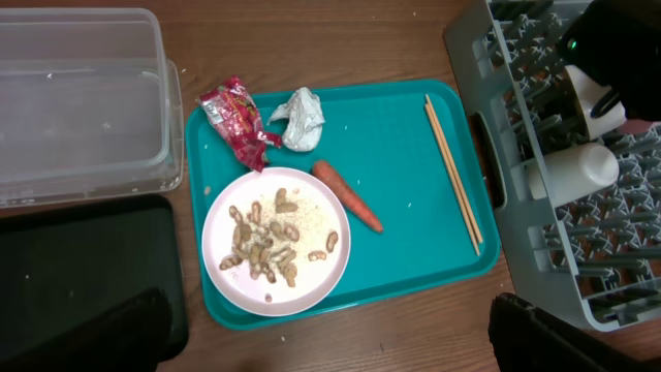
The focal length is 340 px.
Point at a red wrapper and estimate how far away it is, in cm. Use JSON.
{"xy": [225, 102], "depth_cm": 43.8}
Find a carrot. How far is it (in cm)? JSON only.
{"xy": [324, 172], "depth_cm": 44.9}
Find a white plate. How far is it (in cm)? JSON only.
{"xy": [246, 290], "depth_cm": 42.1}
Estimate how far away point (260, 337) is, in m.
0.418
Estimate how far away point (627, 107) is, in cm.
31.0
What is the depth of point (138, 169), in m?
0.347
